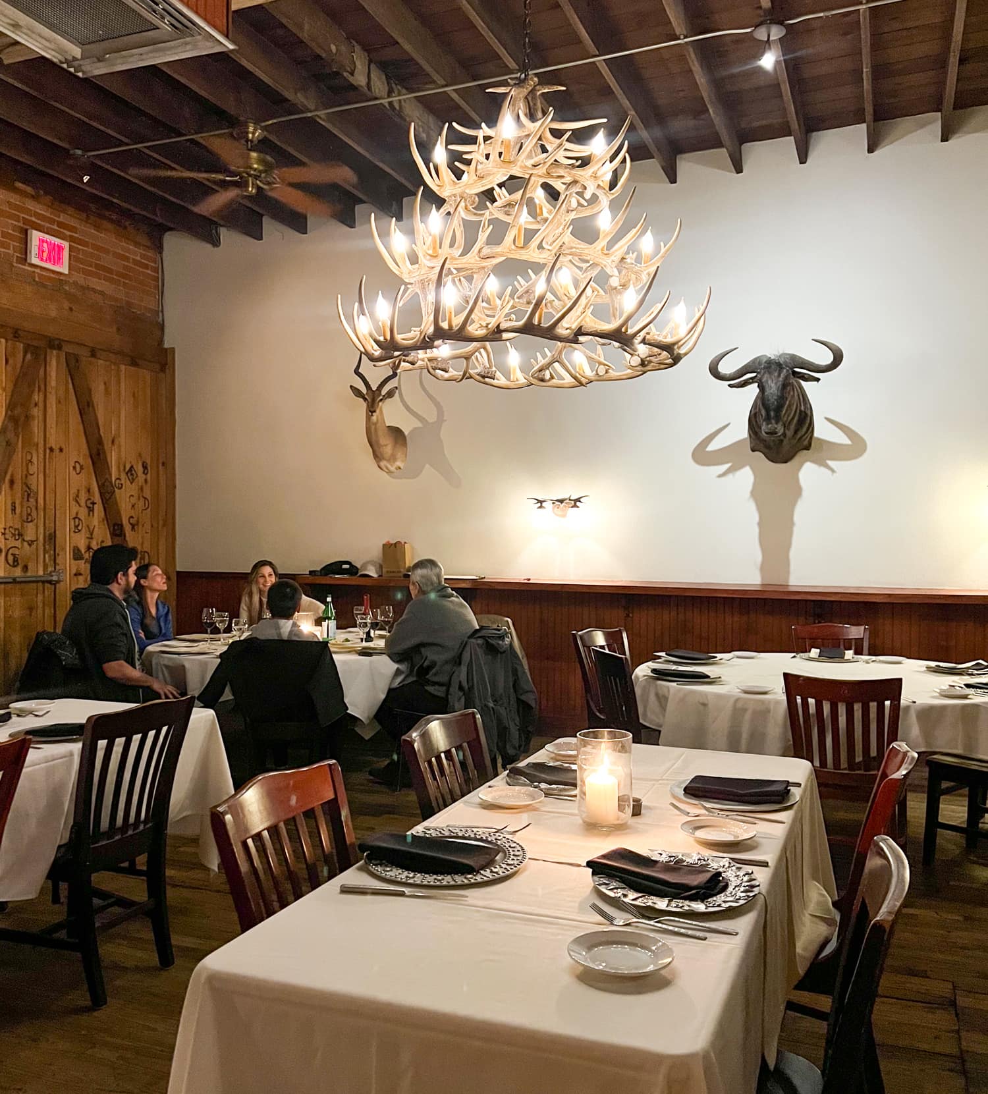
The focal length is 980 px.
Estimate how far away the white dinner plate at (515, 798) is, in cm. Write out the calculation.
Edges: (478, 797), (544, 797)
Physical size ≈ 16.5 cm
Apparent size = 544 − 478 = 66 px
Distance from the camera = focal length × physical size ÷ apparent size = 980 × 16.5 ÷ 66 = 245.0 cm
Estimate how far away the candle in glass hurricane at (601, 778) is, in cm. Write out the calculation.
Edges: (604, 729), (604, 827)
Physical size ≈ 22.5 cm
Apparent size = 827 − 729 = 98 px
Distance from the camera = focal length × physical size ÷ apparent size = 980 × 22.5 ÷ 98 = 225.0 cm
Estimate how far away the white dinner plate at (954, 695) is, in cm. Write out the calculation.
Edges: (937, 694), (974, 694)
Physical size ≈ 15.7 cm
Apparent size = 974 − 937 = 37 px
Distance from the camera = focal length × physical size ÷ apparent size = 980 × 15.7 ÷ 37 = 415.8 cm
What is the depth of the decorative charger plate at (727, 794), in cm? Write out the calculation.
Edges: (670, 792), (798, 799)
Physical size ≈ 31.3 cm
Apparent size = √((798 − 670)² + (799 − 792)²) = 128 px
Distance from the camera = focal length × physical size ÷ apparent size = 980 × 31.3 ÷ 128 = 239.6 cm
